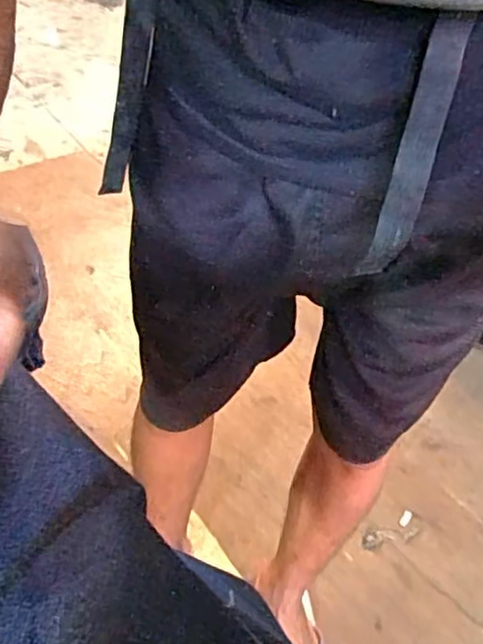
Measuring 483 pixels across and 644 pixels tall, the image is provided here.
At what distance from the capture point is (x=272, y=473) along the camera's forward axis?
1.30m

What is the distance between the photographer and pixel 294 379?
1415 mm

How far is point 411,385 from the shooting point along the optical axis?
616 millimetres

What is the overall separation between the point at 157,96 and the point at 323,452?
0.47 metres

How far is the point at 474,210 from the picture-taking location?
0.48 m

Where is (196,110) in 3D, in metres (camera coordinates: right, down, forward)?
(-0.035, -0.164, 0.491)

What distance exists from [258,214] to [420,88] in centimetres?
17.3

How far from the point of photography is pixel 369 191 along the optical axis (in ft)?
1.53

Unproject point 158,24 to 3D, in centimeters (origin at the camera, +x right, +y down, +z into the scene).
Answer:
(-6.2, -22.3, 47.5)

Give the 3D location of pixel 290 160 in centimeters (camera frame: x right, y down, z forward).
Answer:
(3.7, -12.3, 48.4)

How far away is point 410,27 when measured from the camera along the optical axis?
0.36 metres

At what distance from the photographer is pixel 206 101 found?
483 millimetres

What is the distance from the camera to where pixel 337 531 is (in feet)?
2.72

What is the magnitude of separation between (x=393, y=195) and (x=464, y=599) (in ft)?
3.08

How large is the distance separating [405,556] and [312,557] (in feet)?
1.23

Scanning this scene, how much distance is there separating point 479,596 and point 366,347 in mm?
759

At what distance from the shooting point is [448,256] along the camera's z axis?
506 millimetres
